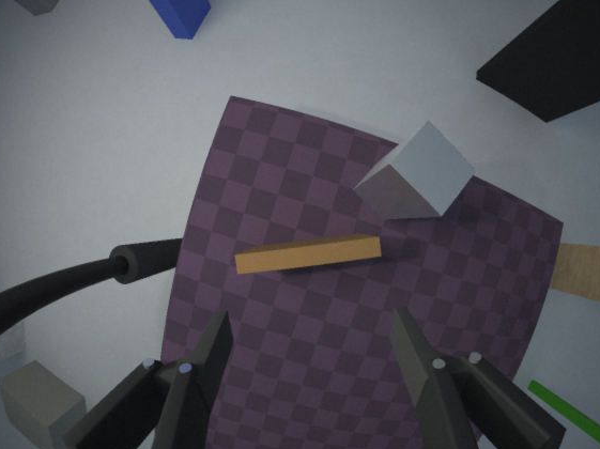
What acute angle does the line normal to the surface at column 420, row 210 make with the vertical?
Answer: ~90°
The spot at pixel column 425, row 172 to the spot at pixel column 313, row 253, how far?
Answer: ~19 cm
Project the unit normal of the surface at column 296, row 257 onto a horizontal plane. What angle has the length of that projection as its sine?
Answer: ~0°
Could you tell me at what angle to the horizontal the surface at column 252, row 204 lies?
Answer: ~0°
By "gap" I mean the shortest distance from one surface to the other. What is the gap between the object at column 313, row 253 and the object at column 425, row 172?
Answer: ~6 cm
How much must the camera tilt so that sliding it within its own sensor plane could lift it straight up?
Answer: ~89°
